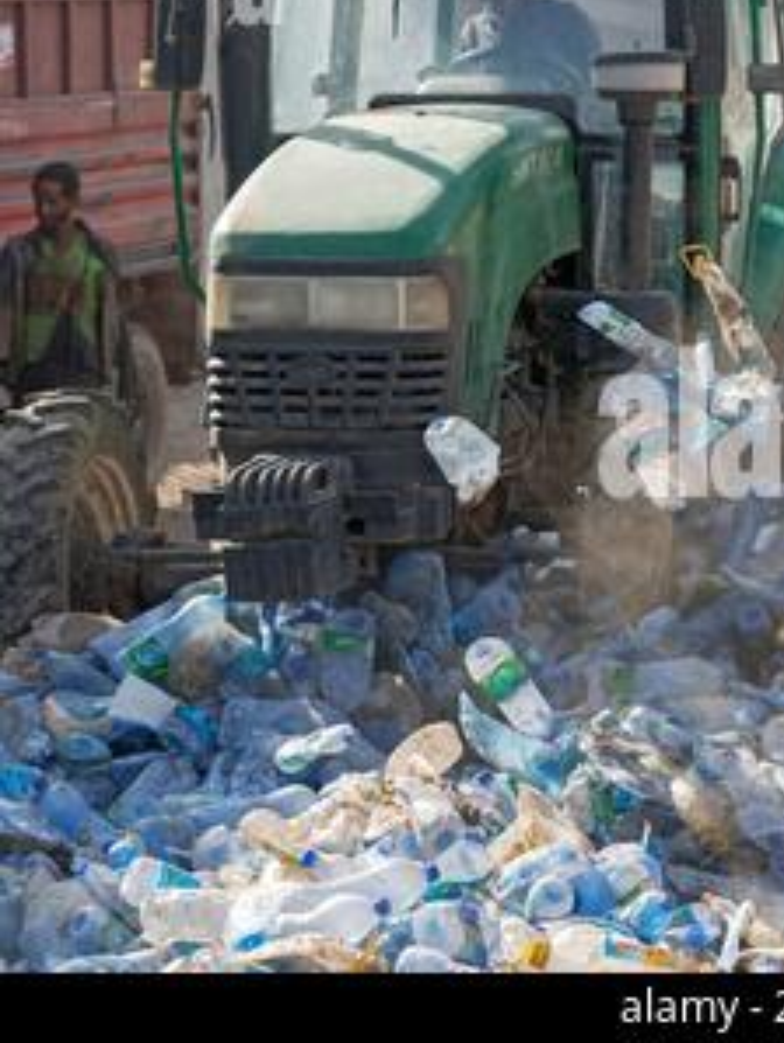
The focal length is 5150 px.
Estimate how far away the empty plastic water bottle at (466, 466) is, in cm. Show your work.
Opposite edges: (434, 419), (482, 500)
Physical size ≈ 24.4 cm
Size in pixels = √((482 - 434)² + (500 - 419)²) = 94 px
Distance = focal length × physical size / size in pixels = 5150 × 24.4 / 94 = 1336.8 cm
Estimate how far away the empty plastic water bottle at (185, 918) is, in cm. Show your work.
Opposite edges: (140, 916), (227, 914)
Physical size ≈ 18.6 cm
Size in pixels = √((227 - 140)² + (916 - 914)²) = 87 px
Distance = focal length × physical size / size in pixels = 5150 × 18.6 / 87 = 1101.0 cm
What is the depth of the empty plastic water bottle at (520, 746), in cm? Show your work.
Opposite edges: (457, 716), (576, 766)
Physical size ≈ 31.6 cm
Size in pixels = √((576 - 457)² + (766 - 716)²) = 129 px
Distance = focal length × physical size / size in pixels = 5150 × 31.6 / 129 = 1261.6 cm
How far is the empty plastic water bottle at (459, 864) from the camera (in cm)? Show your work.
Opposite edges: (433, 863), (493, 863)
Physical size ≈ 13.2 cm
Size in pixels = 493 - 433 = 60 px
Distance = focal length × physical size / size in pixels = 5150 × 13.2 / 60 = 1133.0 cm
